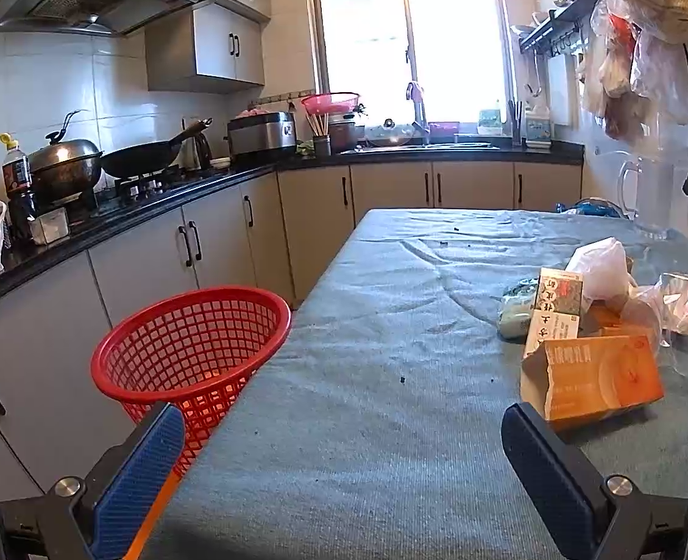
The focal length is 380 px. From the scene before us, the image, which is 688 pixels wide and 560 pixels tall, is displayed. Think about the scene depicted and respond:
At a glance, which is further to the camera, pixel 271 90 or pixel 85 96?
pixel 271 90

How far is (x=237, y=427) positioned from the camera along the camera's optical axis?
21.9 cm

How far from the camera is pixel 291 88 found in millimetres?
2069

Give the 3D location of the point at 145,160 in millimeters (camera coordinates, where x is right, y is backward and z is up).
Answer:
(-690, -1131, 423)

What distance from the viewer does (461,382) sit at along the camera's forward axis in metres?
0.246

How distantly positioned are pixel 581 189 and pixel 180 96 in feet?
6.822

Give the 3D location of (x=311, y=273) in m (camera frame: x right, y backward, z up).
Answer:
(-0.168, -1.912, 0.033)

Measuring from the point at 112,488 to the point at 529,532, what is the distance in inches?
6.59

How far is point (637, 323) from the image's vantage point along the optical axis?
9.50 inches

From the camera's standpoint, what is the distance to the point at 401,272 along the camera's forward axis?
44.7 cm

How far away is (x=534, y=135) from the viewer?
1.743 metres

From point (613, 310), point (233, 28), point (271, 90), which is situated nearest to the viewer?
point (613, 310)

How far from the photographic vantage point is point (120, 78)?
128.5 centimetres

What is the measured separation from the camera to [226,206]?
4.312 feet

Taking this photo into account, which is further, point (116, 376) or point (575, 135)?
point (575, 135)

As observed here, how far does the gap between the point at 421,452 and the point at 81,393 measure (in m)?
0.802

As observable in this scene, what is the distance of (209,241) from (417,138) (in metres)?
1.347

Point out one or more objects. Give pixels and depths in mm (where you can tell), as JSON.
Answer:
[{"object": "red mesh basket", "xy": [192, 344]}, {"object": "black-and-white box", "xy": [554, 305], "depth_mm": 231}, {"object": "orange carton", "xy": [600, 381], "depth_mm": 175}]
